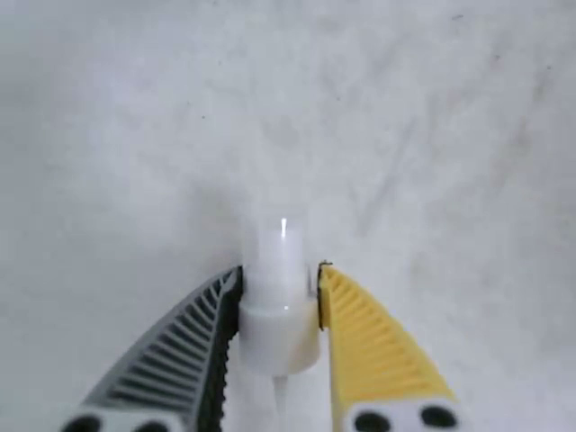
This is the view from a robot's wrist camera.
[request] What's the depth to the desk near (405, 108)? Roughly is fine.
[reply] ~6 inches
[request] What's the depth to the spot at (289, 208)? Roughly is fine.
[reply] ~6 inches
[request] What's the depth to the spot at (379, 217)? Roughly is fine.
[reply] ~6 inches
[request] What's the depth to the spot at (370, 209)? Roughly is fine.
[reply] ~6 inches
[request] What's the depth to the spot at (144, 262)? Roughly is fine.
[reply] ~6 inches
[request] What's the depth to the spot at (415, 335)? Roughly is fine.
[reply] ~6 inches
